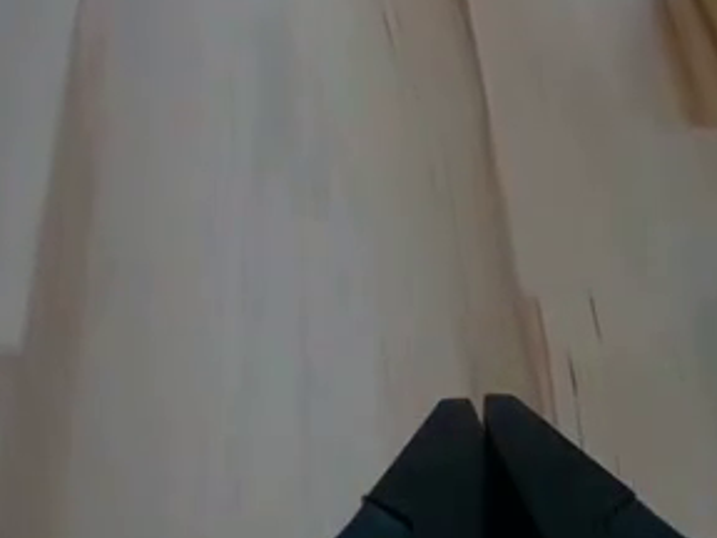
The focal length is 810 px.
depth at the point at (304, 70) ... 27.7 centimeters
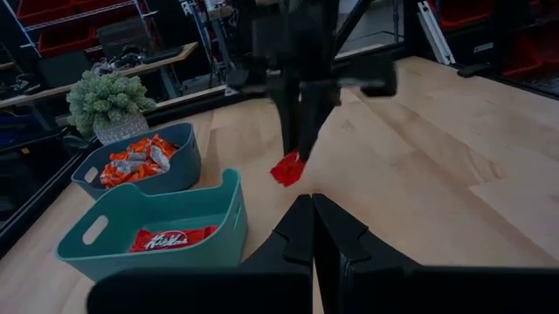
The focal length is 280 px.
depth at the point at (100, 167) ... 40.3 centimeters
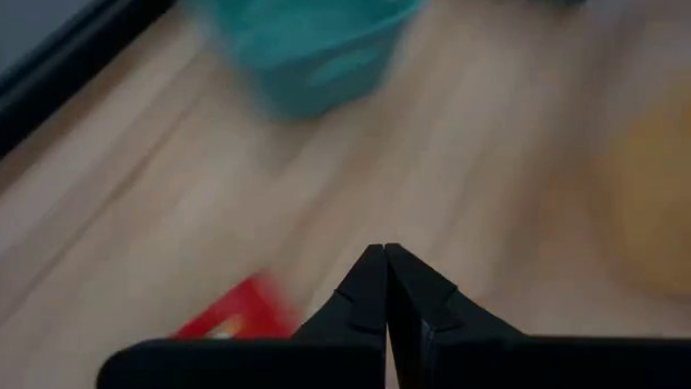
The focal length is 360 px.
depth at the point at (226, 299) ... 16.3 centimeters
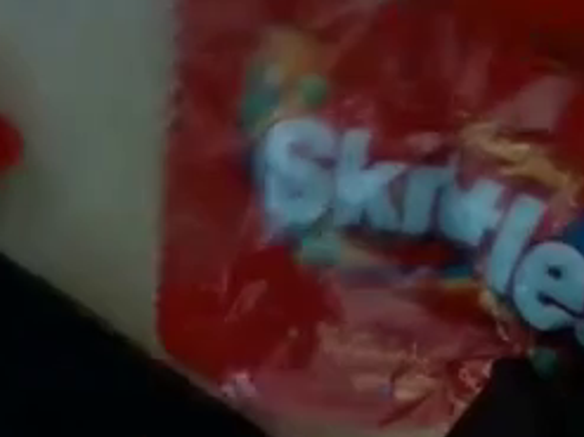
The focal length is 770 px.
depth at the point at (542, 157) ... 8.9 centimeters
